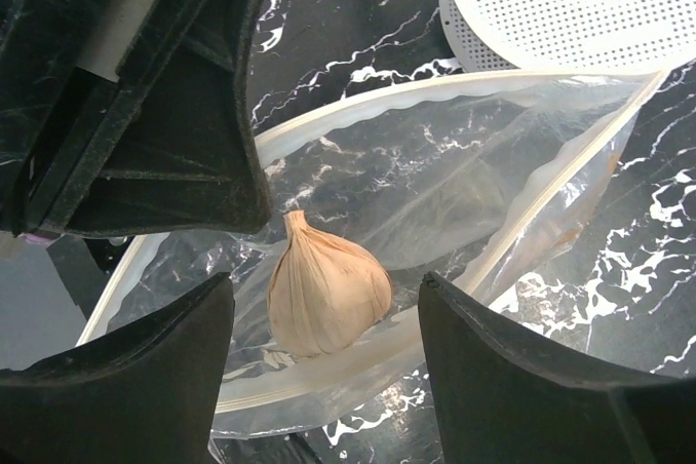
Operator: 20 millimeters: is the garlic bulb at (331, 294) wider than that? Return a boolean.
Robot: true
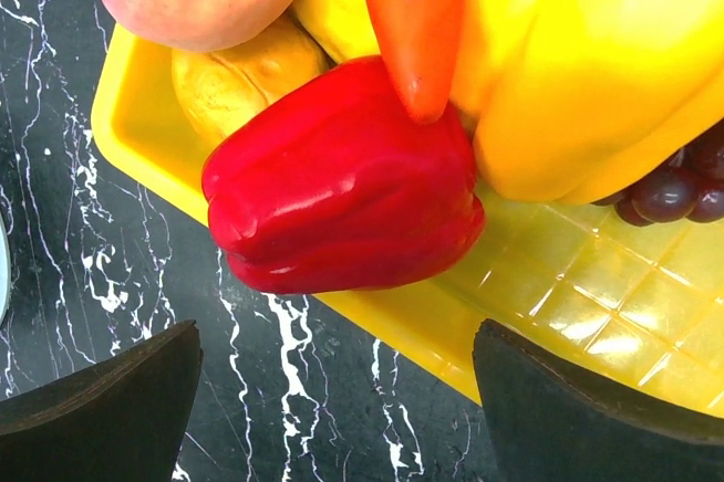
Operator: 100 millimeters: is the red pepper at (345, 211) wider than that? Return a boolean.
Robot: false
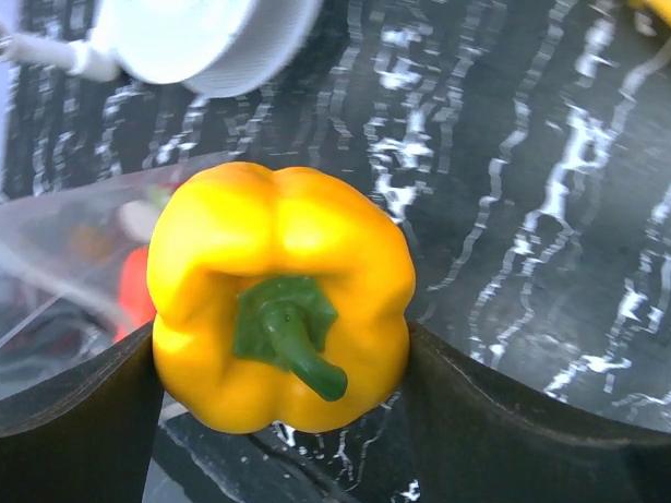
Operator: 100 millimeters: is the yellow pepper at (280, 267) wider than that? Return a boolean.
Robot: false
